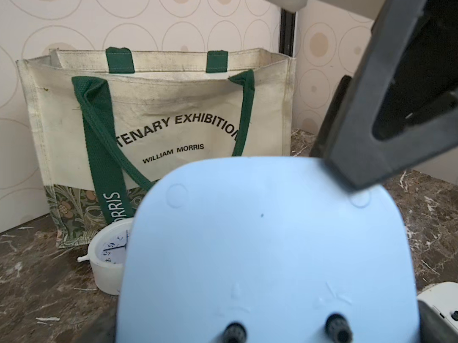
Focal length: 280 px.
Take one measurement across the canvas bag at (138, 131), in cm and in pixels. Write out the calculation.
Physical size ≈ 32.9 cm
Edge pixels: (37, 154), (292, 98)
Size in the image = √((292 - 37)² + (154 - 98)²) = 261 px
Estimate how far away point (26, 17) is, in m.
0.401
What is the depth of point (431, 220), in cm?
47.7
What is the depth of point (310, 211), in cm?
8.6
